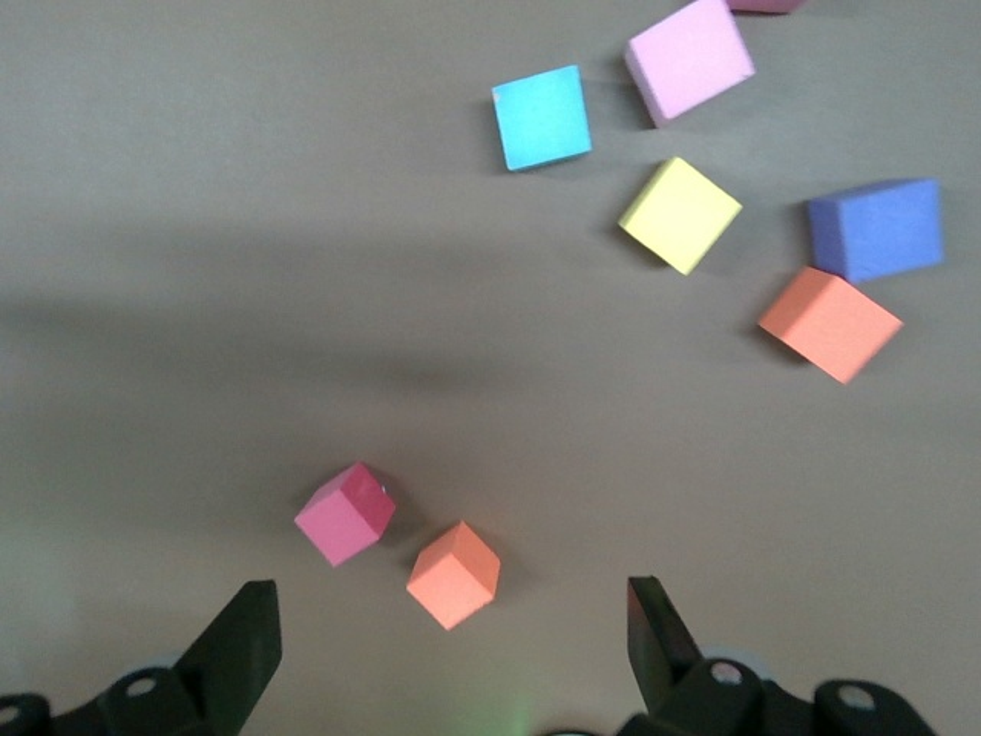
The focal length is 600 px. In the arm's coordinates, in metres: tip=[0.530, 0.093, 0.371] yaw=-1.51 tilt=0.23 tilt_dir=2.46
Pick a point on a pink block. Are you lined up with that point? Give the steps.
Pink block: at (345, 517)
Spot straight below the gripper: (545, 317)
Gap right in the image ~ -0.174 m
Gap up in the image ~ -0.176 m
Image right, in the arm's axes = (cos(yaw), sin(yaw)) = (cos(-1.51), sin(-1.51)) = (0.061, -0.998)
Image up, in the arm's axes = (-sin(yaw), cos(yaw)) = (0.998, 0.061)
Move = gap right * image right + gap up * image up = -0.174 * (0.061, -0.998) + (-0.176) * (0.998, 0.061) = (-0.186, 0.163) m
Goal = tip + move = (0.530, 0.093) + (-0.186, 0.163) = (0.344, 0.256) m
Length of the move = sqrt((-0.186)**2 + 0.163**2) = 0.247 m
Lined up (within 0.02 m)? 0.247 >= 0.02, so no
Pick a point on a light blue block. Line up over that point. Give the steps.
Light blue block: at (540, 108)
Spot straight below the gripper: (545, 317)
Gap right in the image ~ -0.003 m
Gap up in the image ~ 0.163 m
Image right, in the arm's axes = (cos(yaw), sin(yaw)) = (cos(-1.51), sin(-1.51)) = (0.061, -0.998)
Image up, in the arm's axes = (-sin(yaw), cos(yaw)) = (0.998, 0.061)
Move = gap right * image right + gap up * image up = -0.003 * (0.061, -0.998) + 0.163 * (0.998, 0.061) = (0.162, 0.013) m
Goal = tip + move = (0.530, 0.093) + (0.162, 0.013) = (0.692, 0.106) m
Length of the move = sqrt(0.162**2 + 0.013**2) = 0.163 m
Lined up before moving (within 0.02 m)? 0.163 >= 0.02, so no
